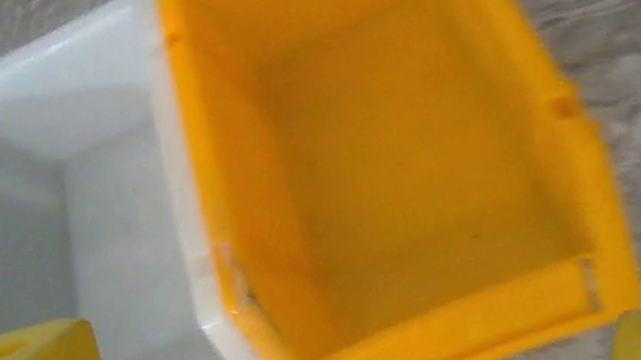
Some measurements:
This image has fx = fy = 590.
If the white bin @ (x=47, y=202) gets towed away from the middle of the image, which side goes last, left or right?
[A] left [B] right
[B] right
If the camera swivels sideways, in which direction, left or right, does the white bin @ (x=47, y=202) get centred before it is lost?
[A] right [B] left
[B] left
